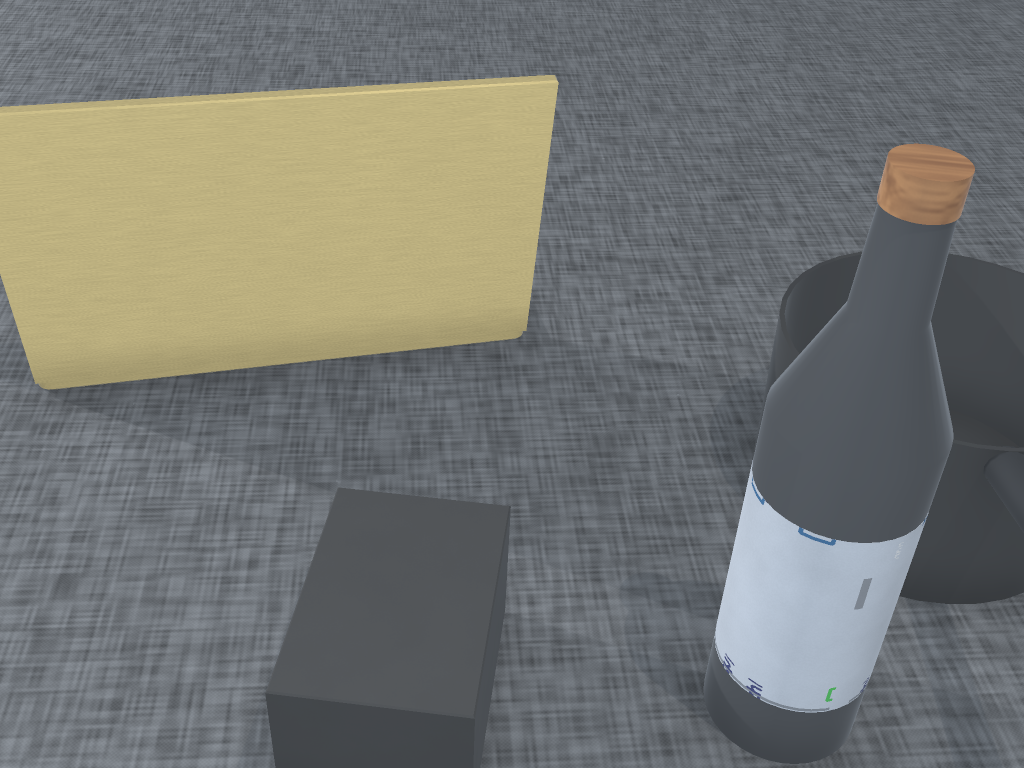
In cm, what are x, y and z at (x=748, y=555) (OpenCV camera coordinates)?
(10.5, 7.6, 50.8)

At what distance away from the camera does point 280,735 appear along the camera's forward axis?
49.9 centimetres

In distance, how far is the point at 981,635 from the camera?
62.7 centimetres

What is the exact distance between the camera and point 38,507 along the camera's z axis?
0.68 meters

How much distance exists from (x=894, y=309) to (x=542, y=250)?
0.53m

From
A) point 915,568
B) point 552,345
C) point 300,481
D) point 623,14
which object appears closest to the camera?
point 915,568

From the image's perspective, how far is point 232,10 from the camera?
1360 mm

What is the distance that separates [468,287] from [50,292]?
267 mm

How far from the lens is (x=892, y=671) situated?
605 millimetres

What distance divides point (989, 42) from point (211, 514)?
1138 millimetres

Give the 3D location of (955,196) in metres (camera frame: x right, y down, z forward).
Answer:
(0.154, -0.065, 0.399)

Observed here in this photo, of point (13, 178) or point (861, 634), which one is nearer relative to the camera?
point (861, 634)

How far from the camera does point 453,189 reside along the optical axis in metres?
0.72

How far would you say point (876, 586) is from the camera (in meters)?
0.48

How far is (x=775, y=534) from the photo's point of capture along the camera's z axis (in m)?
0.48

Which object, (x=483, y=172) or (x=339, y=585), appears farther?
(x=483, y=172)

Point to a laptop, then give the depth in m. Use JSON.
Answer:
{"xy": [270, 225], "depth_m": 0.708}

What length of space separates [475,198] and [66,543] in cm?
32.1
